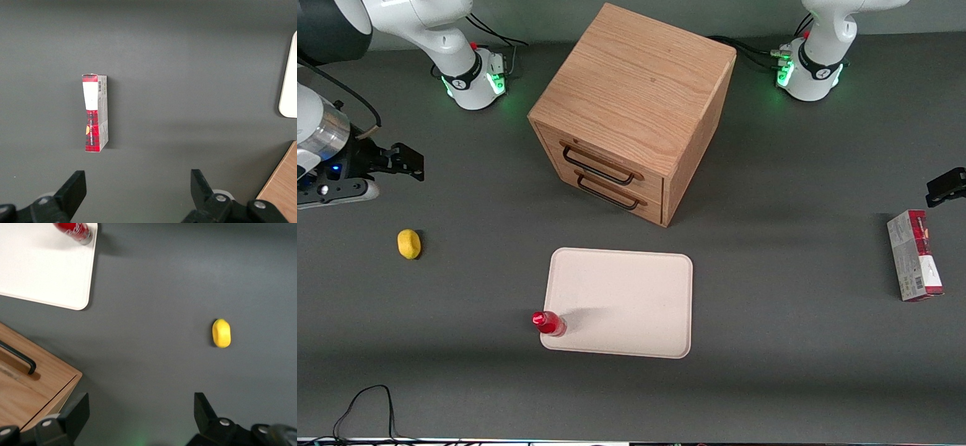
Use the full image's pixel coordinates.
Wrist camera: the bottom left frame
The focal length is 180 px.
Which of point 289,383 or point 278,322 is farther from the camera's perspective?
point 289,383

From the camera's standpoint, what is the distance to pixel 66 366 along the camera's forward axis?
0.564 m

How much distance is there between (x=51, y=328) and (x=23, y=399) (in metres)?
0.239

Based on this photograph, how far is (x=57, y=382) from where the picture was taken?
0.481m

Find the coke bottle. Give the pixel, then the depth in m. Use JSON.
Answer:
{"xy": [73, 230], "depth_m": 0.398}

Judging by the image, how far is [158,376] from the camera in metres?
0.588

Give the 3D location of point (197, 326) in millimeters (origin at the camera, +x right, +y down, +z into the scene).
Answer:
(143, -24, 547)

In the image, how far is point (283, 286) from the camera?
51.7 centimetres

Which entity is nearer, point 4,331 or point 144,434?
point 4,331

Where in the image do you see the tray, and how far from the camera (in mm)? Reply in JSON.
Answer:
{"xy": [41, 274], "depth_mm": 511}

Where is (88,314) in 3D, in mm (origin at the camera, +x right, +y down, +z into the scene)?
(-187, -62, 541)

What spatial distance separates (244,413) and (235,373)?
0.527 ft

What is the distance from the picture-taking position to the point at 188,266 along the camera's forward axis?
0.505 metres

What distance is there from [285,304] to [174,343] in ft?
1.152

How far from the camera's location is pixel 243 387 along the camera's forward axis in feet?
1.953

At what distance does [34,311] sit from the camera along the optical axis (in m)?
0.541

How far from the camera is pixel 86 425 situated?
63.7 centimetres

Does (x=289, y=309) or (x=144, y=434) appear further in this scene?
(x=144, y=434)

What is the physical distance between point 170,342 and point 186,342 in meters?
0.051
